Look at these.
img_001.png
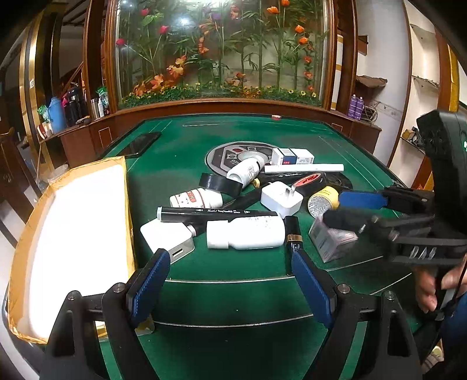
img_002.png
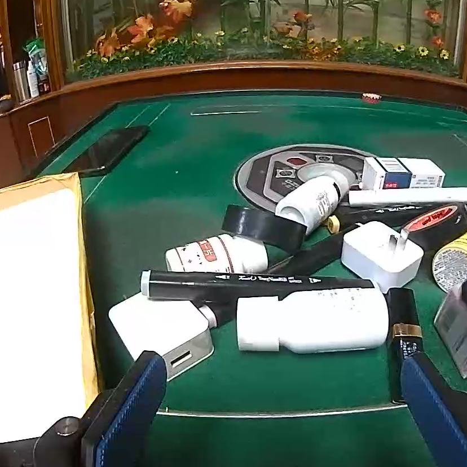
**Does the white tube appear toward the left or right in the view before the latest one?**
right

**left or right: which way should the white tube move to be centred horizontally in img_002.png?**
left

